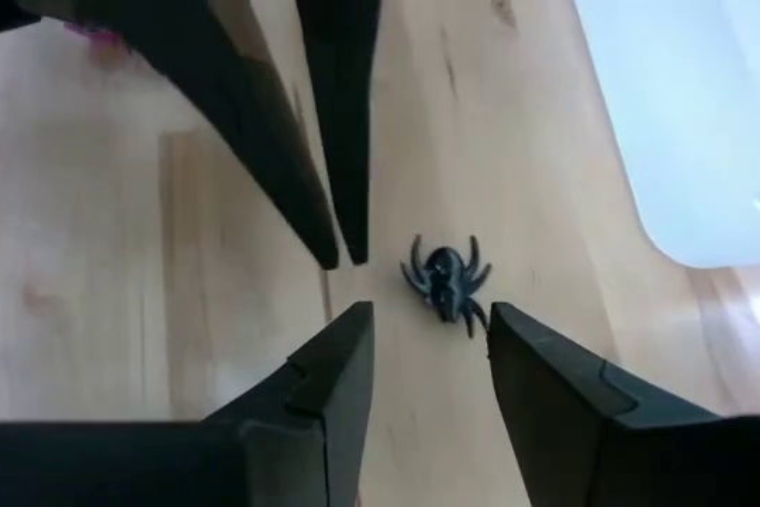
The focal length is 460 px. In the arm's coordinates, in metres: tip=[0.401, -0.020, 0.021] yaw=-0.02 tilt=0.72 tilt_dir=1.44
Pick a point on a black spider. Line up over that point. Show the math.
Black spider: at (446, 280)
Spot straight below the gripper: (422, 346)
Offset right in the picture ≈ 0.007 m
Offset up in the picture ≈ 0.019 m
Picture right, in the arm's axes = (cos(yaw), sin(yaw)) = (cos(-0.02), sin(-0.02)) = (1.000, -0.020)
Picture up, in the arm's axes = (-sin(yaw), cos(yaw)) = (0.020, 1.000)
Move = offset right · picture right + offset up · picture up = 0.007 · (1.000, -0.020) + 0.019 · (0.020, 1.000) = (0.007, 0.019) m
Goal = tip + move = (0.401, -0.020) + (0.007, 0.019) = (0.408, -0.001) m
Length of the move = √(0.007² + 0.019²) = 0.02025 m
Lined up to begin with (within 0.02 m)? 0.02025 ≥ 0.02, so no
